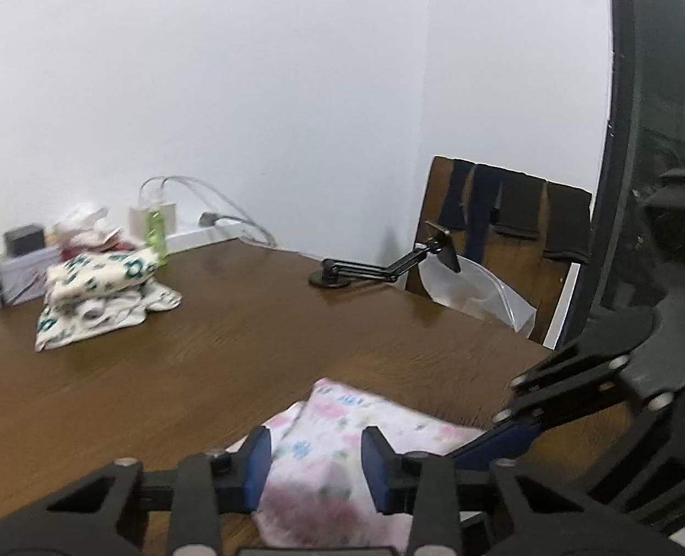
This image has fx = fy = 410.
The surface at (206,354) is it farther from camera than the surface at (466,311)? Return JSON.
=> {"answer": false}
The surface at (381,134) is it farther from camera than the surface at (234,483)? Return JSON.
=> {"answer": true}
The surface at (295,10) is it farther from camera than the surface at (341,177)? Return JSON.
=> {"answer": false}
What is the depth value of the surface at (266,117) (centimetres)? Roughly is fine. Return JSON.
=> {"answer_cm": 79}
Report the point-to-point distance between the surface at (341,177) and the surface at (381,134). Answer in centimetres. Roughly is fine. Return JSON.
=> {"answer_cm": 20}
